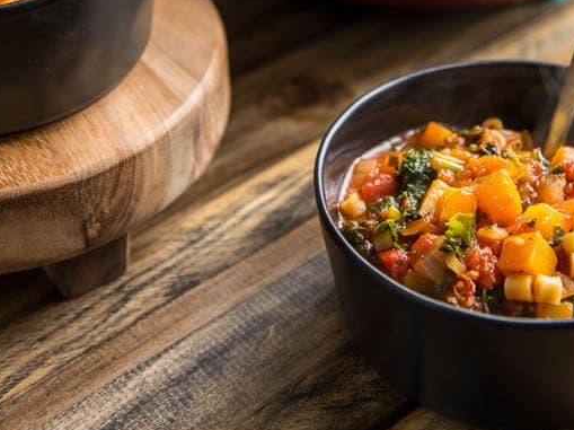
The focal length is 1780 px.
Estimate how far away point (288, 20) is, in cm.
82.5
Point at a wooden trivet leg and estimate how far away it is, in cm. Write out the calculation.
Position in the image: (91, 268)
Opposite edges: (54, 284), (130, 249)
Span in the image = √((130 - 54)² + (284 - 249)²) = 84 px
True span ≈ 3.1 cm
Depth = focal length × true span / span in the image = 1780 × 3.1 / 84 = 65.7 cm
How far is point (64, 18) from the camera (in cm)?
63.5
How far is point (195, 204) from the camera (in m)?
0.72
